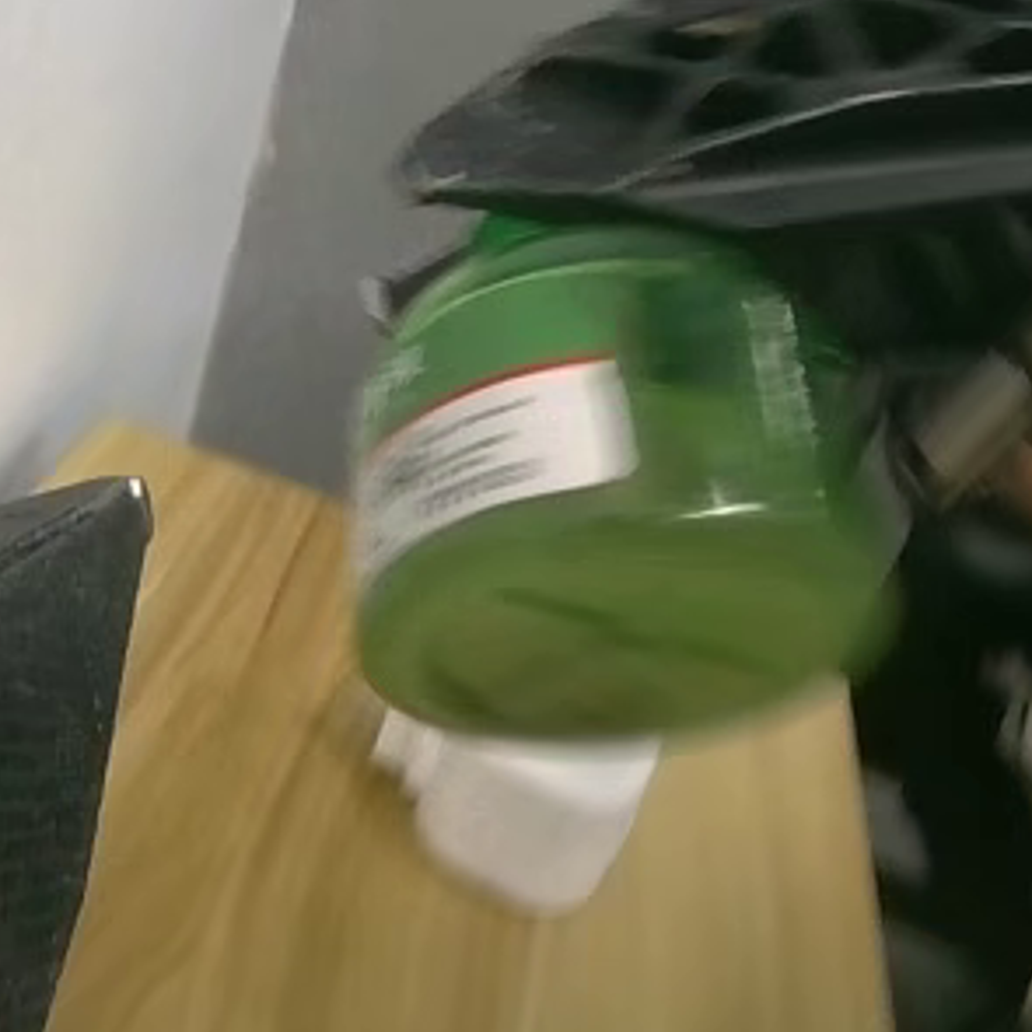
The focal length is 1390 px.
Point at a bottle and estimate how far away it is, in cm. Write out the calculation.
Location: (624, 533)
Edge pixels: (355, 477), (858, 477)
Size in the image = 858 - 355 = 503 px
Real size ≈ 4.4 cm
Distance from the camera = focal length × real size / size in the image = 1390 × 4.4 / 503 = 12.2 cm
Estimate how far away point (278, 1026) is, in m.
0.31
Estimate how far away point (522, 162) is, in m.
0.12
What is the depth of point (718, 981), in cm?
36.3
